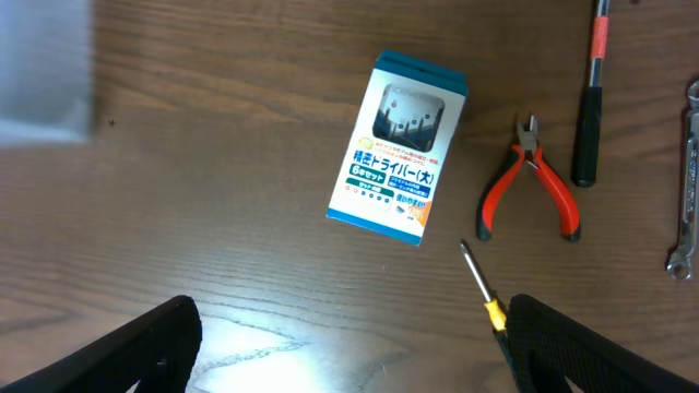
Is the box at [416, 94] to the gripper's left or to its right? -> Right
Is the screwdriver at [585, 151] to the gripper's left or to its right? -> Right
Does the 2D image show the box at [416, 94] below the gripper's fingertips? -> No
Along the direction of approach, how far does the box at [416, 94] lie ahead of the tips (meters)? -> Around 0.212 m
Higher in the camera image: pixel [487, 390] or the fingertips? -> The fingertips
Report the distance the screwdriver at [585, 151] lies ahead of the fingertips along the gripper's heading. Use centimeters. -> Around 20.4 cm
